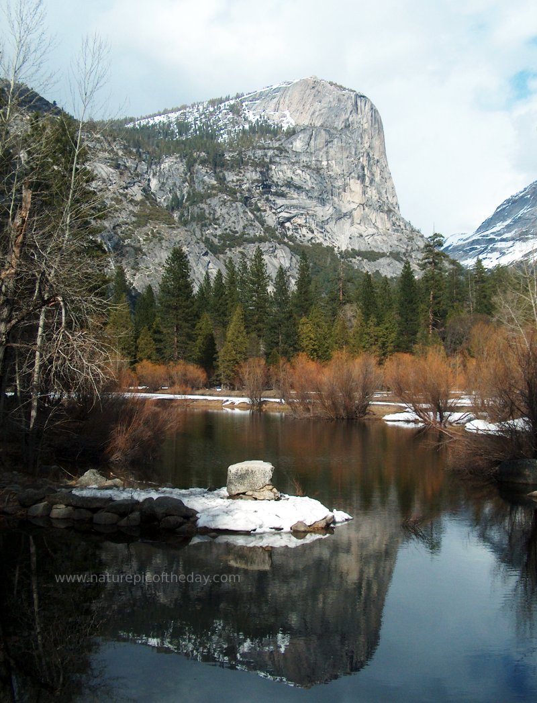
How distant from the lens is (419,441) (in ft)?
96.5

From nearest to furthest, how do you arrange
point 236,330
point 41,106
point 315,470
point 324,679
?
1. point 324,679
2. point 315,470
3. point 41,106
4. point 236,330

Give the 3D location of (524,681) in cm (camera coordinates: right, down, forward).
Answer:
(307, 396, 720)

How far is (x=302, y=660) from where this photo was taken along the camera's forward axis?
296 inches

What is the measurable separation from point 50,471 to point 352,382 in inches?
1012

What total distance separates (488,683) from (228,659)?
10.3ft

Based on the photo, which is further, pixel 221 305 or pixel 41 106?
pixel 221 305

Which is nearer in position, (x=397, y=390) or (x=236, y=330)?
(x=397, y=390)

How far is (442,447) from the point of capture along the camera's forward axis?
2720 cm

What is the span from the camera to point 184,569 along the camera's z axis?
10.6 m

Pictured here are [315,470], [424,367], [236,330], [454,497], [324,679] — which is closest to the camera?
[324,679]

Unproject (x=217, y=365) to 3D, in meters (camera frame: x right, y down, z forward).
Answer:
(-5.29, 1.47, 62.72)

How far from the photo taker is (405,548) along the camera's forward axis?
1252cm

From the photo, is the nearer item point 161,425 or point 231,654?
point 231,654

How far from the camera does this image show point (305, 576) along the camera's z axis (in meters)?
10.5

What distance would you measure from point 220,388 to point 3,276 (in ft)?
173

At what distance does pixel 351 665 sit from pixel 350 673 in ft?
0.67

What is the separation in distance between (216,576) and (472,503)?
9.47 m

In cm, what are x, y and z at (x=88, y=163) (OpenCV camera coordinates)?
(-1118, -1166, 3725)

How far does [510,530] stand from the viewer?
14.3m

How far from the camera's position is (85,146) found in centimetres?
2181

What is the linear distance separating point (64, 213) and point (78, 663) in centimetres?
1378

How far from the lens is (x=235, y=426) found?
3472 cm
